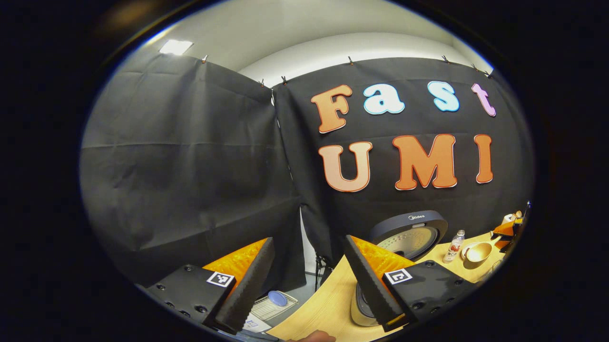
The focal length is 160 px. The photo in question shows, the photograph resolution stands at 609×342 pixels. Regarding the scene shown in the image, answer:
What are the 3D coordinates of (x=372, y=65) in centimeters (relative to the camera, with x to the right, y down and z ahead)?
(43.9, -77.8, 69.0)

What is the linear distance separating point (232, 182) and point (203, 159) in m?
0.183

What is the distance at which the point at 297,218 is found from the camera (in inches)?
40.94

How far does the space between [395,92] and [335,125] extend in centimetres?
44.4

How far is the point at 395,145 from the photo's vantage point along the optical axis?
2.235 feet

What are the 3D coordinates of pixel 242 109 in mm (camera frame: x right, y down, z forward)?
(-368, -402, 769)

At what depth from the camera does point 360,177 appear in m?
0.819

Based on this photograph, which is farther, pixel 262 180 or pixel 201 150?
pixel 262 180

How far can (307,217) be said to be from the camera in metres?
1.064

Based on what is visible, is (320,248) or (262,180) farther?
(320,248)

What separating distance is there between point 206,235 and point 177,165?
31.6 cm

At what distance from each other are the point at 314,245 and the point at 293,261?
0.709 feet

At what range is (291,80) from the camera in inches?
40.31

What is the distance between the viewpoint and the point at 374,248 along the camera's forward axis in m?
0.111

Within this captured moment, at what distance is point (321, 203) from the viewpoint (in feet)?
3.410

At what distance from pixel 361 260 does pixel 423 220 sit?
0.247m

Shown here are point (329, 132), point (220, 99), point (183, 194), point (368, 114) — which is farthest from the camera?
point (329, 132)

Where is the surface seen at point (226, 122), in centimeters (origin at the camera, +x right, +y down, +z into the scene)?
(-39.6, -27.4, 65.2)

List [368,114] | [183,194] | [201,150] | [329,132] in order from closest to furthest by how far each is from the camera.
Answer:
1. [183,194]
2. [201,150]
3. [368,114]
4. [329,132]

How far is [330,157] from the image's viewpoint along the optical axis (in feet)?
3.006

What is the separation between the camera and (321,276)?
1109mm

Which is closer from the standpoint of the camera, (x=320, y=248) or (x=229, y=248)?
(x=229, y=248)

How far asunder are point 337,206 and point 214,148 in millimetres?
800
